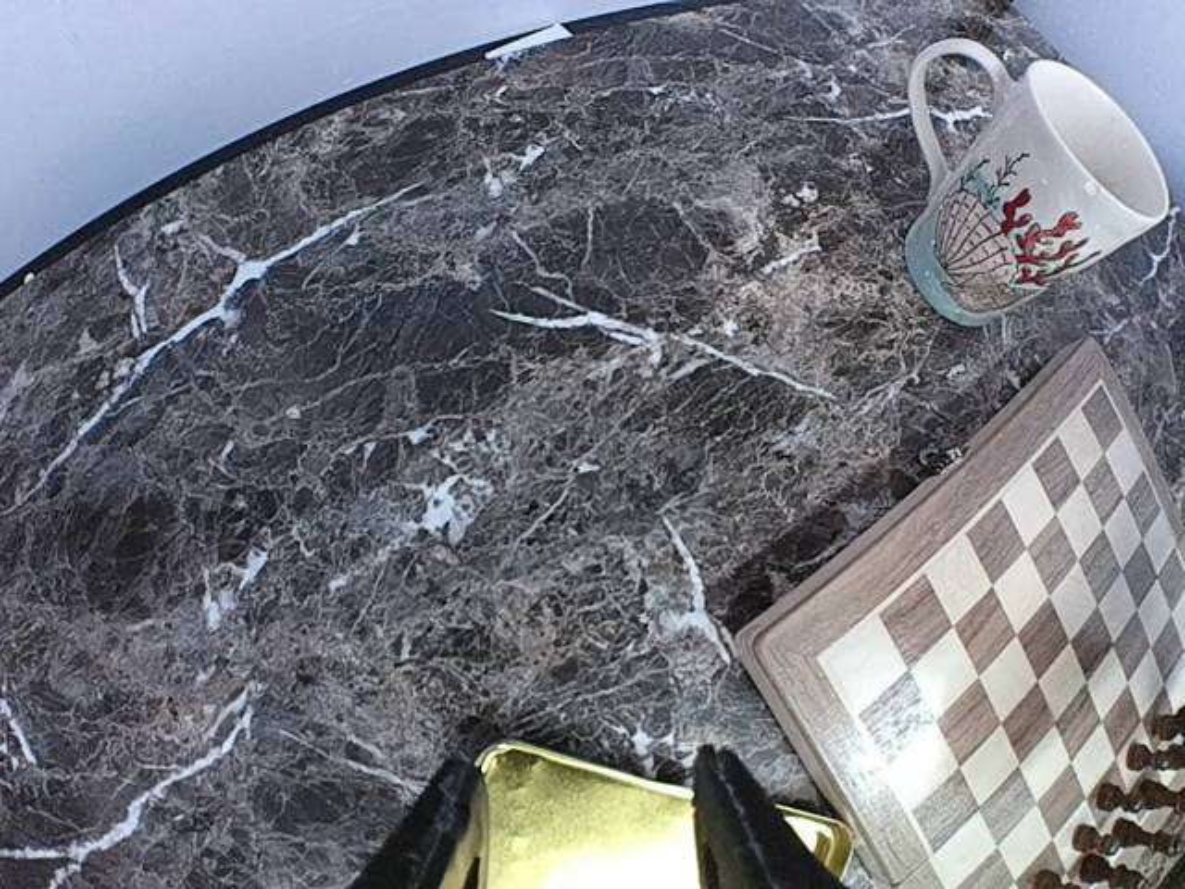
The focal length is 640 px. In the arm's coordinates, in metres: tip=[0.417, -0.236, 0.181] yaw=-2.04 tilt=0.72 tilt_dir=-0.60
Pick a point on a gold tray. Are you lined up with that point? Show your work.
Gold tray: at (574, 825)
Spot straight below the gripper: (544, 694)
Error right in the picture ≈ 0.012 m
Error up in the picture ≈ -0.058 m
Picture right, in the arm's axes = (cos(yaw), sin(yaw)) = (cos(-2.04), sin(-2.04)) = (-0.452, -0.892)
Picture up, in the arm's axes = (-sin(yaw), cos(yaw)) = (0.892, -0.452)
Move = error right × picture right + error up × picture up = 0.012 × (-0.452, -0.892) + (-0.058) × (0.892, -0.452) = (-0.057, 0.016) m
Target = tip + move = (0.417, -0.236) + (-0.057, 0.016) = (0.360, -0.220) m
Distance to move = √((-0.057)² + 0.016²) = 0.059 m
Lined up (within 0.02 m)? 0.059 ≥ 0.02, so no
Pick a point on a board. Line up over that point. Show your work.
Board: at (969, 671)
Spot straight below the gripper: (544, 694)
Error right in the picture ≈ 0.189 m
Error up in the picture ≈ -0.005 m, after correcting for the viewing angle (in raw pixels, the point is above the landing spot)
Picture right, in the arm's axes = (cos(yaw), sin(yaw)) = (cos(-2.04), sin(-2.04)) = (-0.452, -0.892)
Picture up, in the arm's axes = (-sin(yaw), cos(yaw)) = (0.892, -0.452)
Move = error right × picture right + error up × picture up = 0.189 × (-0.452, -0.892) + (-0.005) × (0.892, -0.452) = (-0.090, -0.166) m
Target = tip + move = (0.417, -0.236) + (-0.090, -0.166) = (0.327, -0.402) m
Distance to move = √((-0.090)² + (-0.166)²) = 0.189 m
Lined up before the move (within 0.02 m)? 0.189 ≥ 0.02, so no
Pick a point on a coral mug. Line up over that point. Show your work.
Coral mug: at (1060, 180)
Spot straight below the gripper: (544, 694)
Error right in the picture ≈ 0.206 m
Error up in the picture ≈ 0.186 m
Picture right, in the arm's axes = (cos(yaw), sin(yaw)) = (cos(-2.04), sin(-2.04)) = (-0.452, -0.892)
Picture up, in the arm's axes = (-sin(yaw), cos(yaw)) = (0.892, -0.452)
Move = error right × picture right + error up × picture up = 0.206 × (-0.452, -0.892) + 0.186 × (0.892, -0.452) = (0.073, -0.268) m
Target = tip + move = (0.417, -0.236) + (0.073, -0.268) = (0.490, -0.504) m
Distance to move = √(0.073² + (-0.268)²) = 0.278 m
Lined up before the move (within 0.02 m)? 0.278 ≥ 0.02, so no
